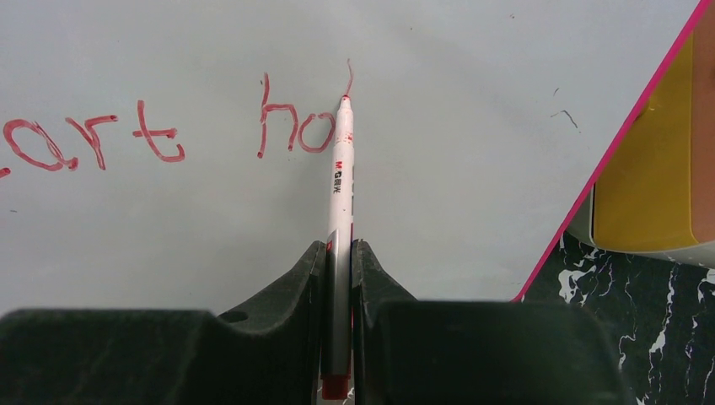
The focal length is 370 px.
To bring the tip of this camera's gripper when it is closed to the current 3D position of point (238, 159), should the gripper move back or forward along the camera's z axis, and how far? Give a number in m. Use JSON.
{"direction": "forward", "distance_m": 0.042}

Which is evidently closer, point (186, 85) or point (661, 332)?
point (186, 85)

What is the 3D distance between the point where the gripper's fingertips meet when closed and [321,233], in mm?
90

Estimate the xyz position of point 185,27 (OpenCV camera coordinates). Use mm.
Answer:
(-69, -72, 145)

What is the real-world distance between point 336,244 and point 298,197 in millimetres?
82

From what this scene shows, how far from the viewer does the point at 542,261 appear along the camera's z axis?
1.010 ft

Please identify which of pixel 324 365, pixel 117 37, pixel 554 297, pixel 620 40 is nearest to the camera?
pixel 324 365

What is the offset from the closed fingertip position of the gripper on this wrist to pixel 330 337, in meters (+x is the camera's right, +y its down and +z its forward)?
(-0.001, 0.023, -0.036)

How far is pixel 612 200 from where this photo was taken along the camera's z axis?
0.29 metres

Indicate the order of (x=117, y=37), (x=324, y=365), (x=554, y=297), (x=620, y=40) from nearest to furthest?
(x=324, y=365) → (x=117, y=37) → (x=620, y=40) → (x=554, y=297)

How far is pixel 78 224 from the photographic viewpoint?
0.20 meters

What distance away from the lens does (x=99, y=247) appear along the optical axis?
0.22 m

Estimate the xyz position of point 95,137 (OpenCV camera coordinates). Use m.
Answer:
(-0.124, -0.033, 0.171)

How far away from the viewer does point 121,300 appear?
252 millimetres

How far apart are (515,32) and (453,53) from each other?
30 mm

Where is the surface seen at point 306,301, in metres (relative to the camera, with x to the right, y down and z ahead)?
(-0.012, 0.023, 0.088)

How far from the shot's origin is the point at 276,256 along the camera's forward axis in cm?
24.8

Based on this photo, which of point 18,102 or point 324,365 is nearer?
point 324,365

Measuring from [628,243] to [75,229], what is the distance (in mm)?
374

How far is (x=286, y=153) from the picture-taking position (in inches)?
7.58

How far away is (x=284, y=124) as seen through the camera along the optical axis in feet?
0.59

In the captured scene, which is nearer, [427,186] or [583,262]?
[427,186]

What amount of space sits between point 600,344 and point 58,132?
0.21 meters

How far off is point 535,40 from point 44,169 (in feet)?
0.81

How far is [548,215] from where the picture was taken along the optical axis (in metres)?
0.27

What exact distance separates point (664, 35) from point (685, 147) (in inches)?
4.04

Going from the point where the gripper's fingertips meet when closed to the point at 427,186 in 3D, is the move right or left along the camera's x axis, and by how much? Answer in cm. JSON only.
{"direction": "right", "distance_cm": 5.0}
